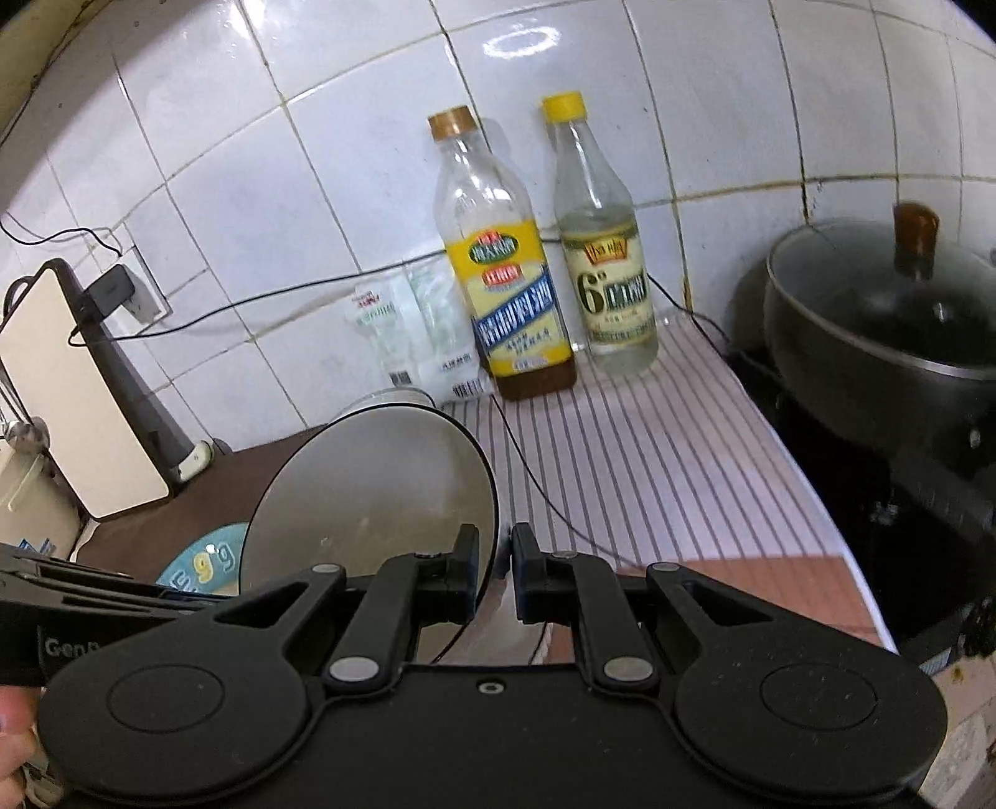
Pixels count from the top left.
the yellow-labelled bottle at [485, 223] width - 0.07m
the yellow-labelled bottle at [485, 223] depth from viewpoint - 0.33m
